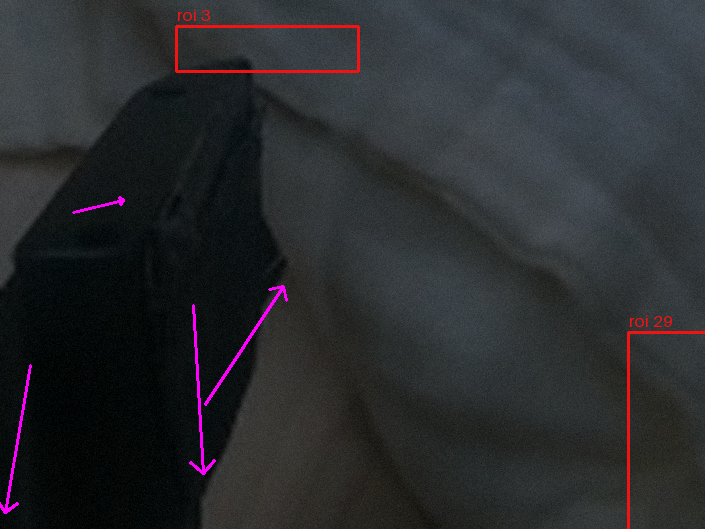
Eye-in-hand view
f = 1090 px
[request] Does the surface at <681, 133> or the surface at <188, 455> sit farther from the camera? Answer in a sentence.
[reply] The more distant is the surface at <681, 133>.
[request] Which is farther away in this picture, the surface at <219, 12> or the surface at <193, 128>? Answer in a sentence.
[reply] The surface at <219, 12>, it's more distant.
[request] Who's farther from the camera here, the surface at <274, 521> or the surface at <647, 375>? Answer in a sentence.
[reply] The surface at <274, 521> is the more distant one.
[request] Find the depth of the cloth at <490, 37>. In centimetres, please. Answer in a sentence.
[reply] It's roughly 10.2 centimeters from the lens.
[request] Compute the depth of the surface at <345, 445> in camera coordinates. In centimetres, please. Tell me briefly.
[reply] Roughly 13.6 centimeters from the viewpoint.
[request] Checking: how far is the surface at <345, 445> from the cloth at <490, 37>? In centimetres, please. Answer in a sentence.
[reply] My estimate is 5.7 centimeters.
